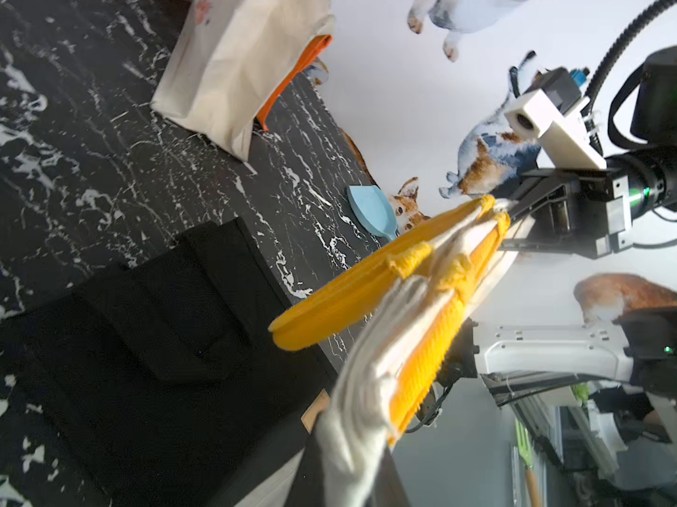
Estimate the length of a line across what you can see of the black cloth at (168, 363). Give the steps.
True span ≈ 23.0 cm
Opposite edges: (110, 268), (234, 471)
Span in the image = √((234 − 110)² + (471 − 268)²) = 238 px
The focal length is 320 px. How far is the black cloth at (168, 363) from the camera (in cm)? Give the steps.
Depth = focal length × true span ÷ span in the image = 320 × 23.0 ÷ 238 = 30.9 cm
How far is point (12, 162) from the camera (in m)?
0.298
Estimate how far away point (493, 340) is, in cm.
48.0
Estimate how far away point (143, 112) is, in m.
0.418
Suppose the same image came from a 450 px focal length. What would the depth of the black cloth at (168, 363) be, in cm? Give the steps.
Depth = focal length × true span ÷ span in the image = 450 × 23.0 ÷ 238 = 43.5 cm
